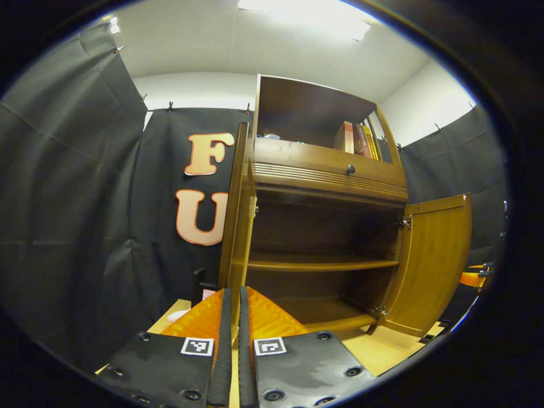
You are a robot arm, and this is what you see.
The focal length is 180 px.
**Question:** Give me the range from the camera to the surface at (120, 322). (Unit: mm)
**Answer:** 490

**Question:** How far back from the lens is the surface at (324, 161) (mm)?
**Answer:** 507

**Question:** Give me the depth of the surface at (153, 142). (Unit: mm)
**Answer:** 890

**Question:** Work out whether the surface at (221, 139) or the surface at (227, 79) is the more distant one.
**Answer:** surface at (227, 79)

**Question:** Can you estimate how far the surface at (224, 174) is from the surface at (221, 139) (mm)?
**Answer:** 258

**Question:** Could you estimate how far the surface at (191, 123) is from the camera (mm)?
**Answer:** 1002

**Question:** What distance is the surface at (224, 174) from the camera at (mm)?
**Answer:** 945

